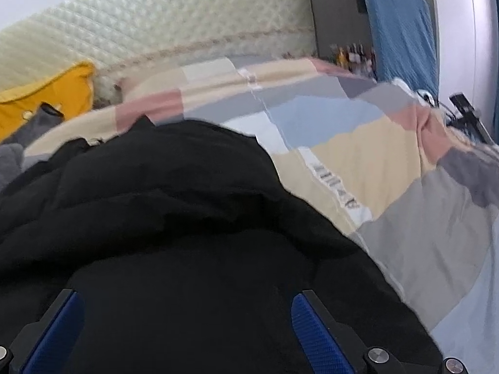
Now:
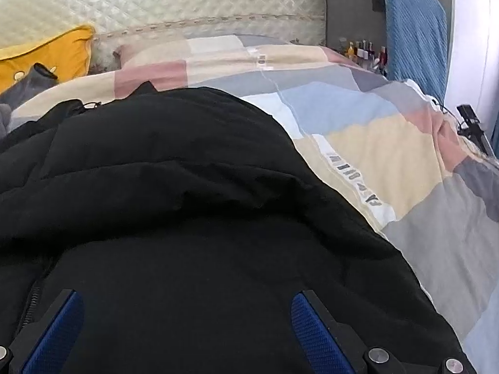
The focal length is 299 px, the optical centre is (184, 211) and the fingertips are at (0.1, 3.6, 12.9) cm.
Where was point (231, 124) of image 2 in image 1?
[208, 152]
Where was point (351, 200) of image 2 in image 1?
[324, 206]
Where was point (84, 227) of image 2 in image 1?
[90, 249]
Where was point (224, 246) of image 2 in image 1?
[202, 256]
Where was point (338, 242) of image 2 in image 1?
[310, 246]
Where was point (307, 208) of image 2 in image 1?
[279, 218]
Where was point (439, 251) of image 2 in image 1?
[412, 243]
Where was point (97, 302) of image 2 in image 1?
[100, 310]
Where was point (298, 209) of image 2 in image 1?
[273, 220]
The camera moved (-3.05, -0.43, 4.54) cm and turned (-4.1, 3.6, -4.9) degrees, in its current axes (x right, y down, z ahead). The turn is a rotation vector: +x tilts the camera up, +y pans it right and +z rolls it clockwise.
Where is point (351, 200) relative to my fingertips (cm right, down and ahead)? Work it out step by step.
Same point in image 1: (324, 206)
Lens distortion: too large to triangulate
Depth ≈ 31.0 cm
Right of the camera ≈ 19.5 cm
Down from the camera ≈ -1.3 cm
From the fingertips = (right, down, depth) - fingertips = (19.5, -1.3, 31.0) - (0.1, 3.6, 12.9) = (19.4, -4.9, 18.1) cm
Would the fingertips close on that exact spot? no
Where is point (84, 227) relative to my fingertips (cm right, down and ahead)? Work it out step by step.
Same point in image 1: (90, 249)
Lens distortion: small
Without the rotation = (90, 249) rotated by (4.1, -3.6, 4.9) degrees = (67, 219)
Parallax in x = 67 - 84 = -17 px
Pixels from centre = 67 - 184 = -117 px
Depth = (focal length · move right - pixels from centre · move ahead) / parallax = (299 · (-3.05) - (-117) · 4.54) / (-17) = (-911.95 - (-531.18)) / (-17) = -380.77 / (-17) = 22.4 cm
Right of the camera ≈ -7.8 cm
Down from the camera ≈ 1.3 cm
From the fingertips = (right, down, depth) - fingertips = (-7.8, 1.3, 22.4) - (0.1, 3.6, 12.9) = (-7.9, -2.3, 9.5) cm
Would the fingertips close on that exact spot? no
